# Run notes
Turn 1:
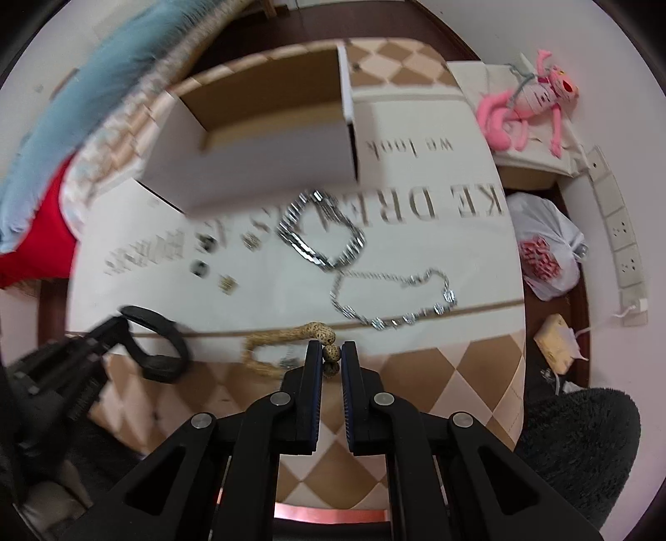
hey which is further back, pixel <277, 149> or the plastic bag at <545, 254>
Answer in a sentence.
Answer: That would be the plastic bag at <545, 254>.
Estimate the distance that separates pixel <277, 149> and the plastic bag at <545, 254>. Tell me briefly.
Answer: Approximately 55 centimeters.
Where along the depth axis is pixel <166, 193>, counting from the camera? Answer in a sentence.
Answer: That's 19 centimeters.
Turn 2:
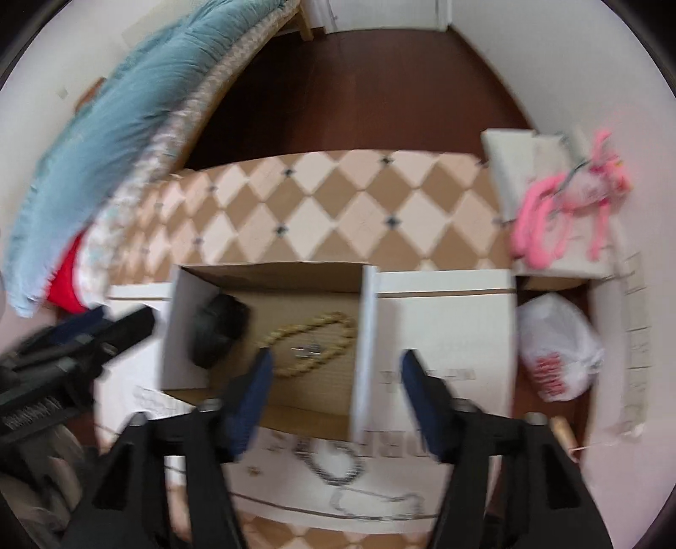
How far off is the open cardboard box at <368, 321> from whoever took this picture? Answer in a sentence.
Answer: It's 16 centimeters away.
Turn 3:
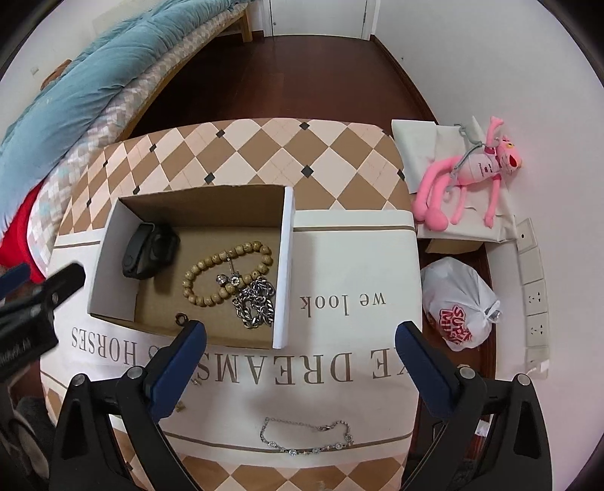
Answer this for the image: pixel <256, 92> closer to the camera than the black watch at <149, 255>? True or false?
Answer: False
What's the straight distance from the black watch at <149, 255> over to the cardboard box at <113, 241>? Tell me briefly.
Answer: 4 centimeters or so.
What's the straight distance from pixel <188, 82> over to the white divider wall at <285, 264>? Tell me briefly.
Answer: Roughly 164 centimeters in a straight line.
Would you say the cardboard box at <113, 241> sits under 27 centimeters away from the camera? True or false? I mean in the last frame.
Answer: True
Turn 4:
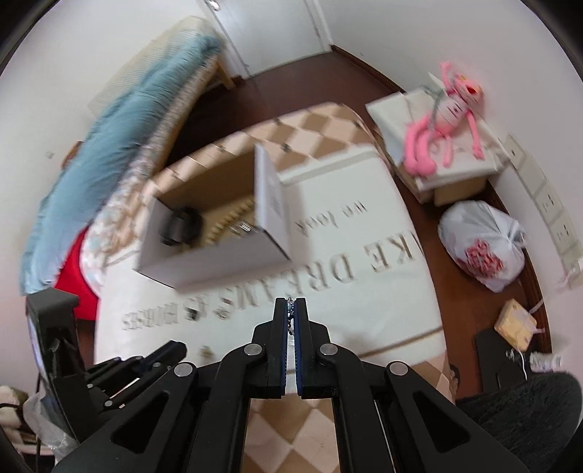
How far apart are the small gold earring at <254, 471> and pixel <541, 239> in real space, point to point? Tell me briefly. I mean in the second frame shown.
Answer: Roughly 61 centimeters.
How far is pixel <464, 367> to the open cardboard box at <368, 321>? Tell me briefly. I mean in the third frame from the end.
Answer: 11 centimeters or so.
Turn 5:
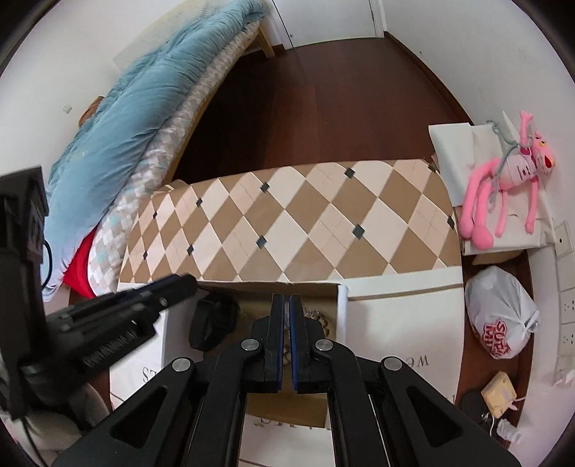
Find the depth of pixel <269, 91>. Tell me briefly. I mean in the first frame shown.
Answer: Maybe 20 centimeters.
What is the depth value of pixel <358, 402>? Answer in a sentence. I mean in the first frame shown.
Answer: Its depth is about 8 centimeters.
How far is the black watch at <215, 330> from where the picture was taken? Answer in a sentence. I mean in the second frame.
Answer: Its depth is about 21 centimeters.
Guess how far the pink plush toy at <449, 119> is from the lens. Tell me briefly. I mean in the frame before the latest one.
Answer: Roughly 49 centimeters from the viewpoint.
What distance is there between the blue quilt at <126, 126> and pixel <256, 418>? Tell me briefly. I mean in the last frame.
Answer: 64 centimeters
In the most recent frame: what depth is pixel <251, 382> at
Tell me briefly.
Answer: Roughly 7 centimeters.
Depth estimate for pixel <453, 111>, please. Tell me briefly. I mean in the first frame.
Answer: Approximately 20 centimeters.
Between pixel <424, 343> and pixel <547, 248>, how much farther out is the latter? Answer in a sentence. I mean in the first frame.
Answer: That's about 24 centimeters.
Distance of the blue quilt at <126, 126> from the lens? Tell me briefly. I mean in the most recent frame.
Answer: Roughly 39 centimeters from the viewpoint.
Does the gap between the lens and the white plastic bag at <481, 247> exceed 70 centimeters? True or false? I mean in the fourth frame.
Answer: False
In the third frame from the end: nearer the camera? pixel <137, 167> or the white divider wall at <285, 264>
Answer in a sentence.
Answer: The nearer one is the white divider wall at <285, 264>.
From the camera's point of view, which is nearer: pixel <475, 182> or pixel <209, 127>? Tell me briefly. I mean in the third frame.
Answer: pixel <209, 127>
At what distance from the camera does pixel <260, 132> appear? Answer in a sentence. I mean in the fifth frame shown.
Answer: It's 105 centimeters away.
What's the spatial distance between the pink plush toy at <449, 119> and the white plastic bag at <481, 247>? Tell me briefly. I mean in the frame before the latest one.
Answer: About 40 centimeters apart.
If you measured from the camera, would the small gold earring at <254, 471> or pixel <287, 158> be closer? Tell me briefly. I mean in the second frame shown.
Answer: Should be the small gold earring at <254, 471>.
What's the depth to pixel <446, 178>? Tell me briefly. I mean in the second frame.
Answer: Roughly 26 centimeters from the viewpoint.
